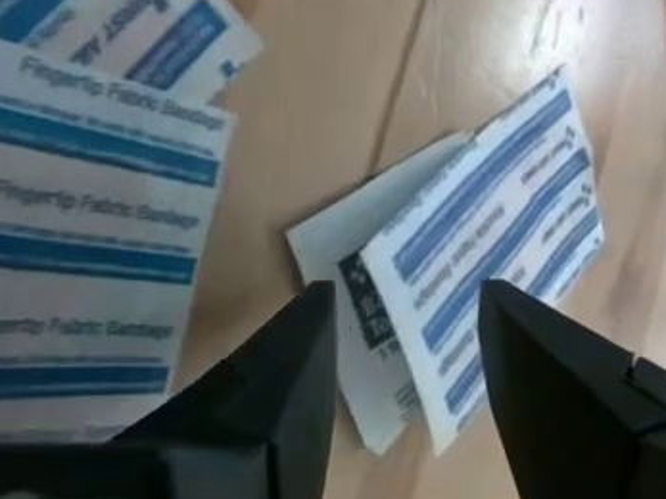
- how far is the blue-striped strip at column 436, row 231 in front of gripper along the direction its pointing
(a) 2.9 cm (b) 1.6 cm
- a
